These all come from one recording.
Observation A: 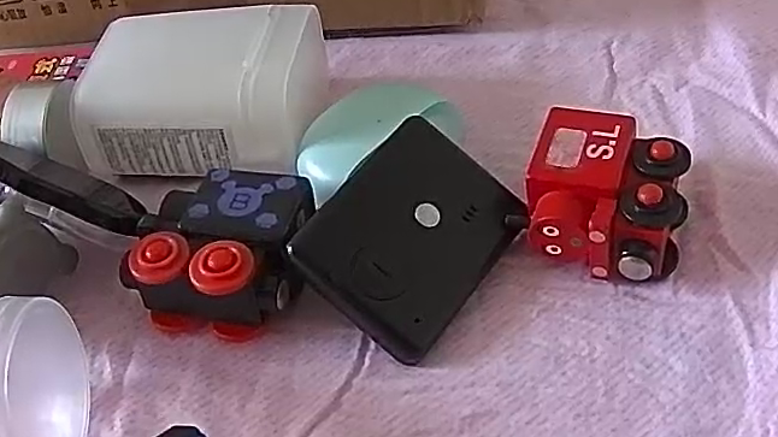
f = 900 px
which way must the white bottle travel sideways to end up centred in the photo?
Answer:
Right.
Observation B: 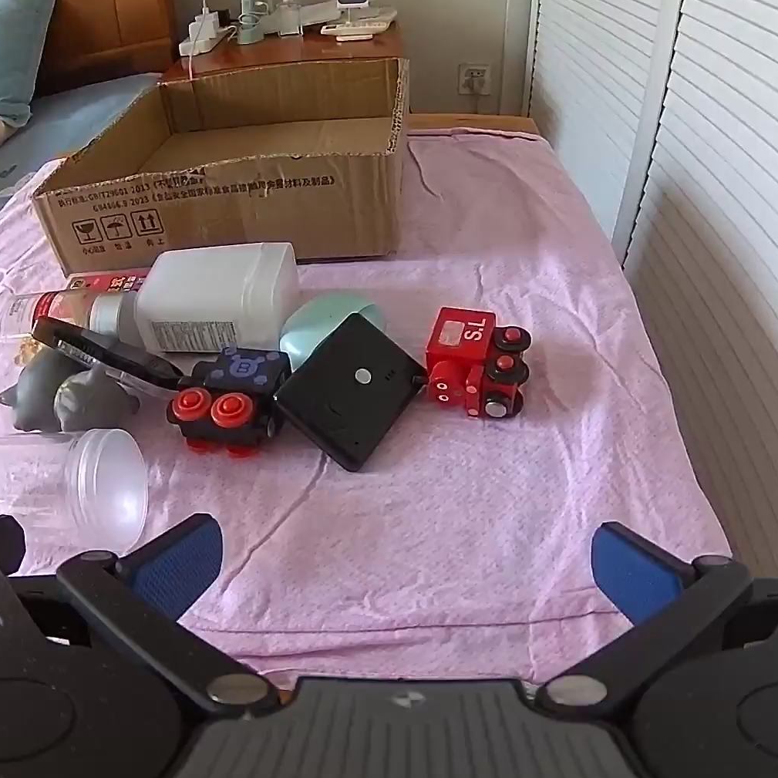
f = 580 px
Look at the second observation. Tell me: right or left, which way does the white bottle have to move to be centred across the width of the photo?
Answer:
Right.
